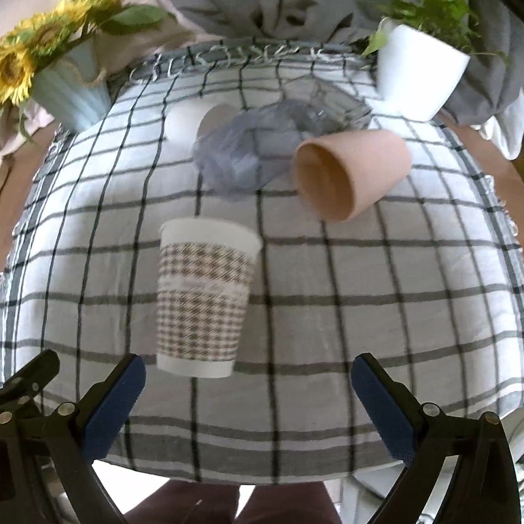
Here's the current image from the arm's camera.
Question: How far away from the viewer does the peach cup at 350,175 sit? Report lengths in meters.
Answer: Close to 0.153m.

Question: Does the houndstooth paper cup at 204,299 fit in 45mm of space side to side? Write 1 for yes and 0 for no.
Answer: 0

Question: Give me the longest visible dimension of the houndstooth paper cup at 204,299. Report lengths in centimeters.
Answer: Roughly 9.6cm at its longest.

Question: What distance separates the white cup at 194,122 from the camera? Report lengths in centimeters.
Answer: It's roughly 19.6cm from the lens.

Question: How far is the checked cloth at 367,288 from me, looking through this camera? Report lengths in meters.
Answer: Roughly 0.192m.

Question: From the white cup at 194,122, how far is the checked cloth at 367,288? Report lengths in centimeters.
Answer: I'd say 21.2cm.

